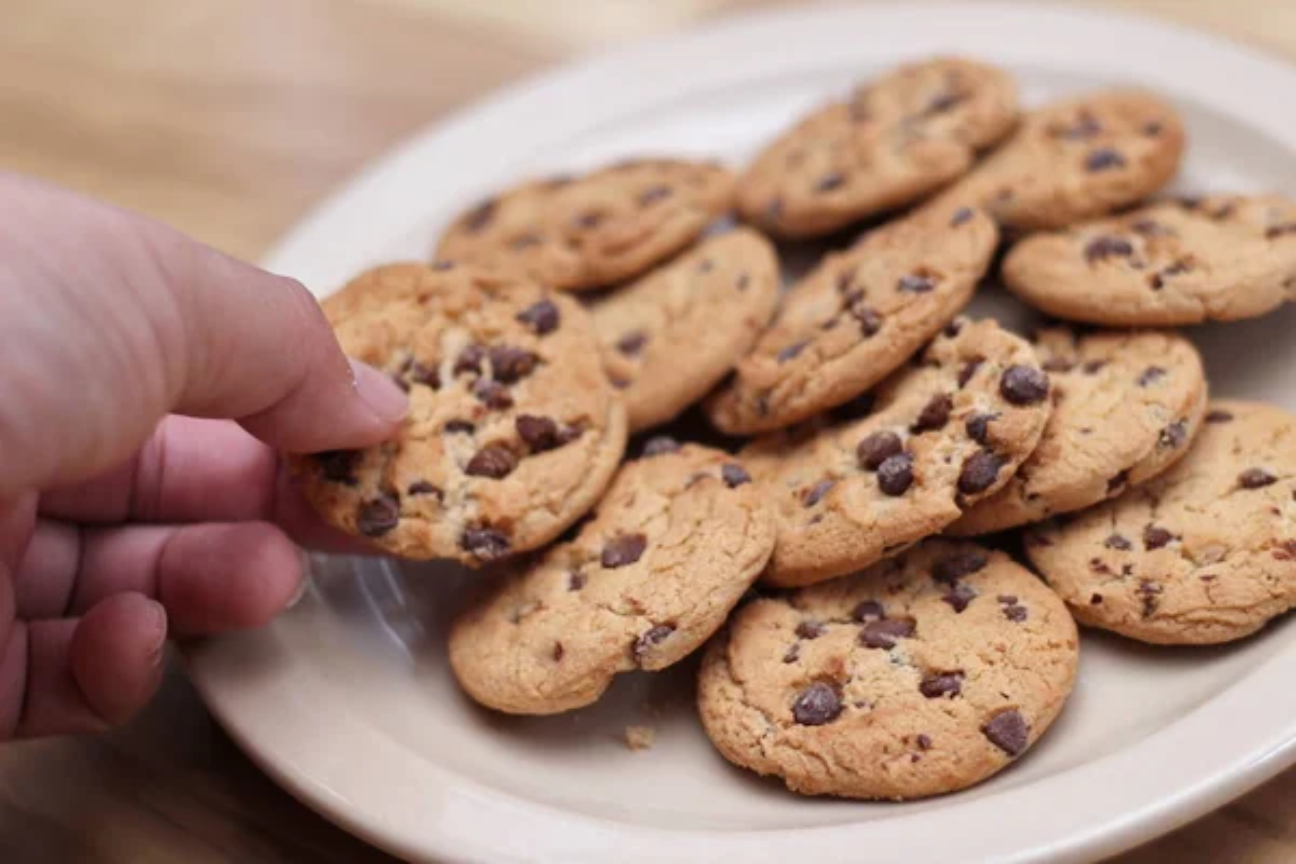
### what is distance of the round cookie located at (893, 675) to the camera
~32.1 cm

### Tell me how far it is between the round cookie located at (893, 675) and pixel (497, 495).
~6.9 cm

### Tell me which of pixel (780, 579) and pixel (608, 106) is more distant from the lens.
pixel (608, 106)

